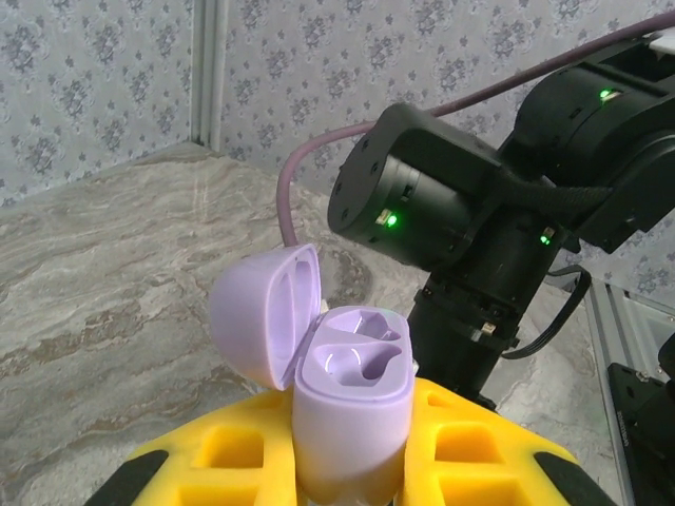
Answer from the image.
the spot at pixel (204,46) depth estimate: 71.0 centimeters
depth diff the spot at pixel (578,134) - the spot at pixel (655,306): -45.5 centimeters
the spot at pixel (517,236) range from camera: 18.8 centimeters
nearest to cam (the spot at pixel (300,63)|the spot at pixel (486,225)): The spot at pixel (486,225)
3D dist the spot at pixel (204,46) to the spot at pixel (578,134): 70.4 centimeters
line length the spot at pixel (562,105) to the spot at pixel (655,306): 60.9 centimeters
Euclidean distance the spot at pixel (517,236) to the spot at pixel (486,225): 1.4 centimeters
